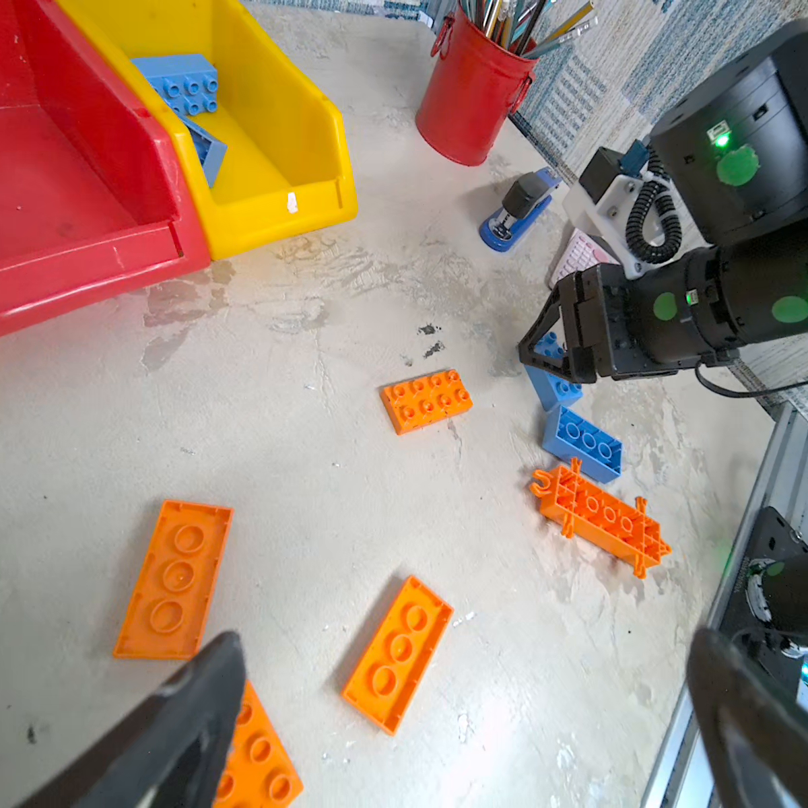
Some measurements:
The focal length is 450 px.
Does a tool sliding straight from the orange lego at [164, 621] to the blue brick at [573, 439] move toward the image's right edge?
Yes
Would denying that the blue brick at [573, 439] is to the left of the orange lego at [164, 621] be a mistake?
No
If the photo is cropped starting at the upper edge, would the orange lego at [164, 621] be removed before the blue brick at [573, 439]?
No
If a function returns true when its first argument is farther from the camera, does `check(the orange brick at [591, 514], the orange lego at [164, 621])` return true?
Yes
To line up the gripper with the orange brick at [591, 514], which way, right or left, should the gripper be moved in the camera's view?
Right
